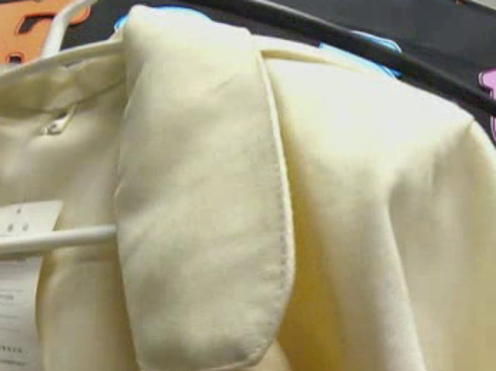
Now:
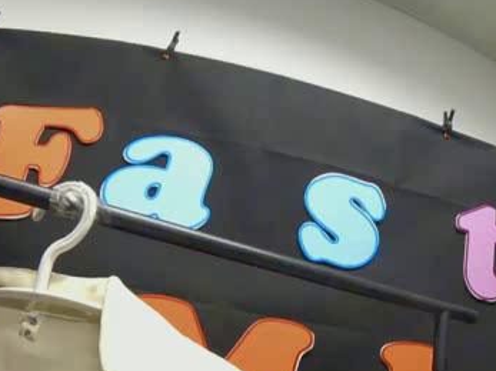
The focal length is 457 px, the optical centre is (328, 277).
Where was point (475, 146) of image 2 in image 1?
[488, 13]
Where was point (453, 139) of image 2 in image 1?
[466, 6]
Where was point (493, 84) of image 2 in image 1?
out of view
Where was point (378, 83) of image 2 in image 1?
out of view
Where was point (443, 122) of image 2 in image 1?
out of view
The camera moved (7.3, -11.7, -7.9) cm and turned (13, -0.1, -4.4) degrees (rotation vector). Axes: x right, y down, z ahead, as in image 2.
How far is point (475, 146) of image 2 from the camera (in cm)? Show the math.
Same point in image 1: (488, 13)
Lens distortion: too large to triangulate
Depth by eye ~ 132.0 cm
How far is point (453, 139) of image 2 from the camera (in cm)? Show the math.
Same point in image 1: (466, 6)
Lens distortion: too large to triangulate
Depth by eye ~ 129.8 cm
